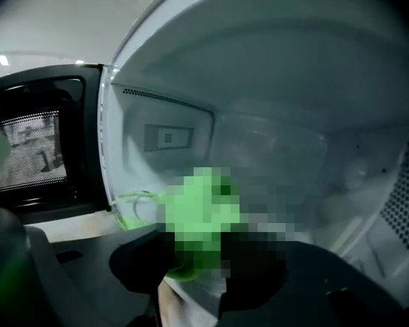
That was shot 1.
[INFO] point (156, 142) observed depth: 22 cm
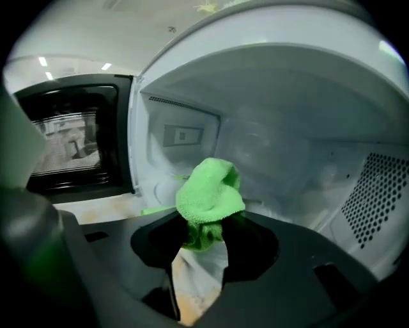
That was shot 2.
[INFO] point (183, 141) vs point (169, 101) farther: Point (183, 141)
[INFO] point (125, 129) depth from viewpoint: 14 cm
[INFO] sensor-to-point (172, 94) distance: 16 cm
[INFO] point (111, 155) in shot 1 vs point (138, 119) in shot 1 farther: Point (138, 119) in shot 1
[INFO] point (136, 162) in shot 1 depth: 19 cm
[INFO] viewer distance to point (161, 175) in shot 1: 25 cm
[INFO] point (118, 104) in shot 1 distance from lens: 12 cm
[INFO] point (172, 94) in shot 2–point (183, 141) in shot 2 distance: 14 cm
